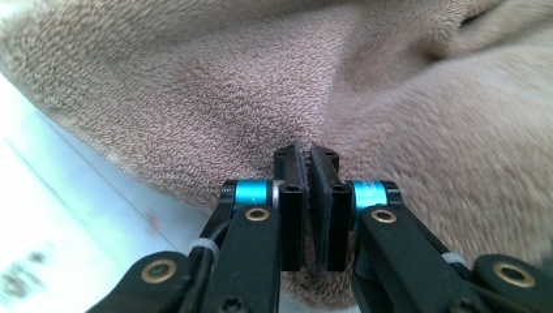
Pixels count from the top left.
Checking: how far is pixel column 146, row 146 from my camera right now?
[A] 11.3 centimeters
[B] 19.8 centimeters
[A] 11.3 centimeters
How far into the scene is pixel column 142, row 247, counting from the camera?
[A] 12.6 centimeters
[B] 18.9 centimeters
[A] 12.6 centimeters
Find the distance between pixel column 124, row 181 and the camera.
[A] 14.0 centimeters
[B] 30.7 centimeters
[A] 14.0 centimeters
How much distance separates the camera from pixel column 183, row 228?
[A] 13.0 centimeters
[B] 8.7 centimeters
[A] 13.0 centimeters
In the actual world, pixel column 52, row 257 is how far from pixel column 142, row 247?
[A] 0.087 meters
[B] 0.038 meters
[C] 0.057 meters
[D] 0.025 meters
[B] 0.038 meters
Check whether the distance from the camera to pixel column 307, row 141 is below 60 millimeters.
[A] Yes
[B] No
[B] No
